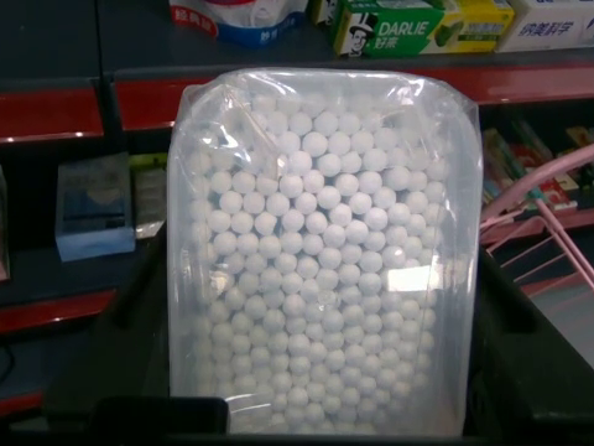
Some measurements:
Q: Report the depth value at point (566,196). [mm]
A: about 981 mm
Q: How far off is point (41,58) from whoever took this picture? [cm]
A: about 32.0 cm
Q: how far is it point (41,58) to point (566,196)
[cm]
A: about 107.0 cm
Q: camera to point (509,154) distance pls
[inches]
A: about 38.4 in
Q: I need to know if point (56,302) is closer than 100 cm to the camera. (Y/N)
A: Y
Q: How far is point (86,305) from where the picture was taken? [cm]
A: about 65.7 cm
